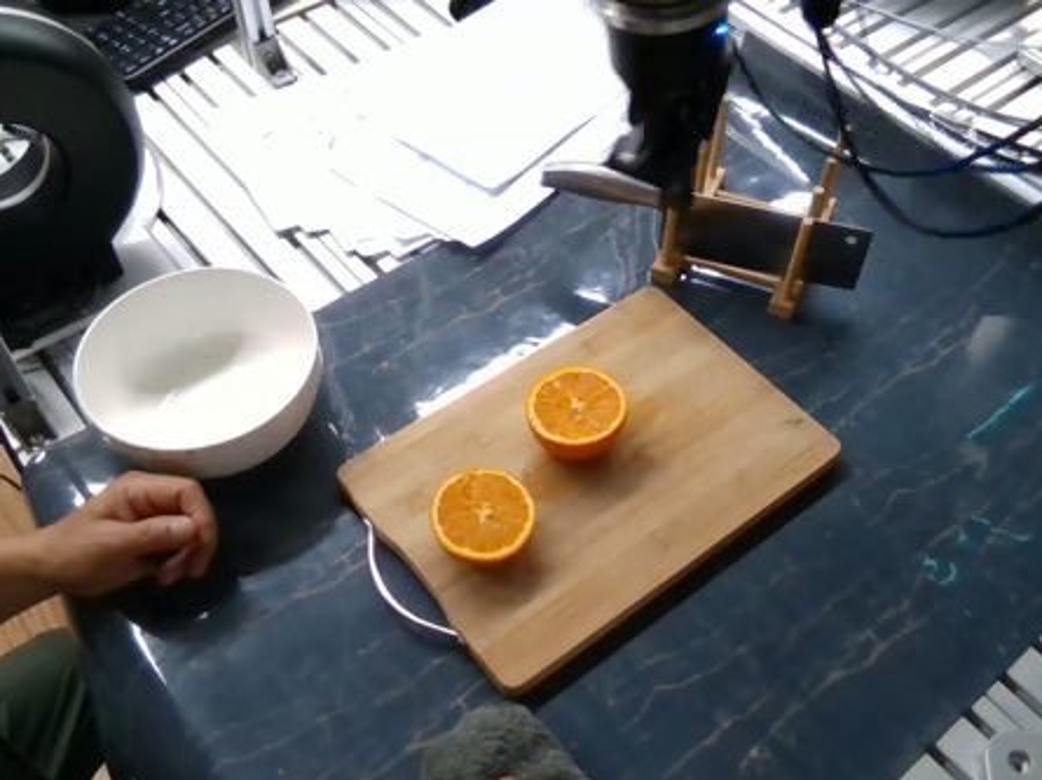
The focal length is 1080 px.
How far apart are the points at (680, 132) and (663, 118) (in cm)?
1.9
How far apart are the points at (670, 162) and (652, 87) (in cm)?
8.3
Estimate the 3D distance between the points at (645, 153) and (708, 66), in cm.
6.7
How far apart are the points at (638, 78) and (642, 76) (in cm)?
0.4
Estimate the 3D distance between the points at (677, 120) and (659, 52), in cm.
6.1
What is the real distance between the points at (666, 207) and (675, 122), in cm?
8.4
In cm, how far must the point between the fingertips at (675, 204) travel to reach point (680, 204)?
1.4
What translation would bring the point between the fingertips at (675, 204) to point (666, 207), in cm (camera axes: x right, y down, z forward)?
-0.8, 0.4, -1.3
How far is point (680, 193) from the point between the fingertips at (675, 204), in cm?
2.3
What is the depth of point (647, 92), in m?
0.657
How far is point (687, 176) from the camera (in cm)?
74.7
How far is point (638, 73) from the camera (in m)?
0.649
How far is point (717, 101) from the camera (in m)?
0.734
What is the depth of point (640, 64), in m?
0.643
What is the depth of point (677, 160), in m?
0.721
